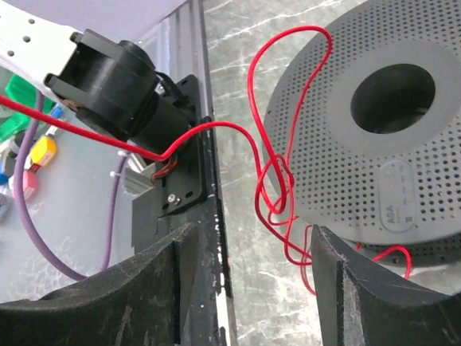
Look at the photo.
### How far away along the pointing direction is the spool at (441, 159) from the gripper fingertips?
Roughly 5.7 cm.

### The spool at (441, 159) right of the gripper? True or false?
True.

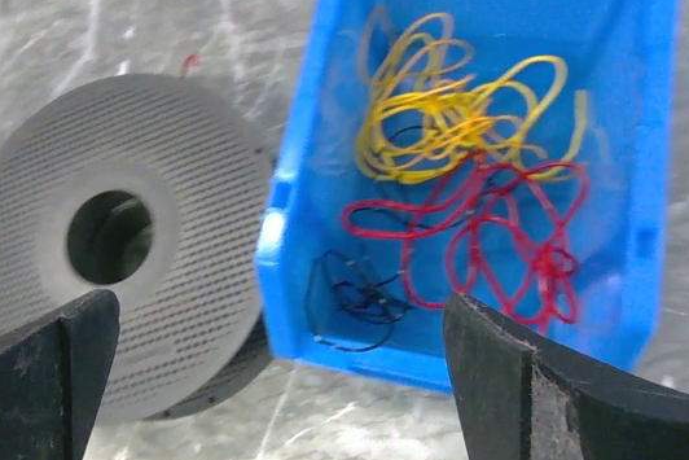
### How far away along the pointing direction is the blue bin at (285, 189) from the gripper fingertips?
Roughly 9.1 cm.

